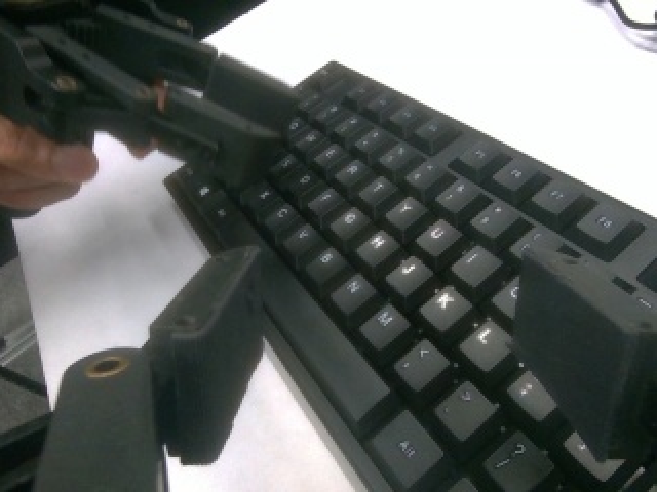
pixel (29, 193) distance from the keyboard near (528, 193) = 22.2 cm
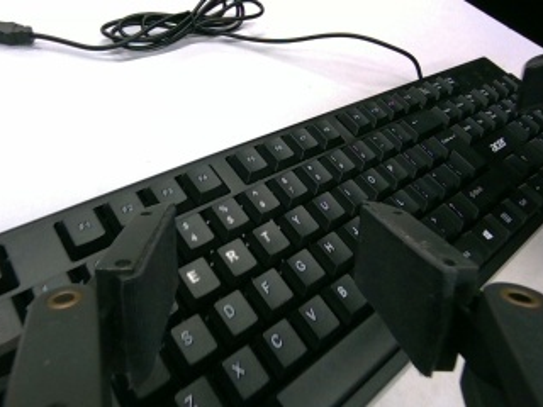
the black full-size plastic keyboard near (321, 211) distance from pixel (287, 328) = 6.2 cm
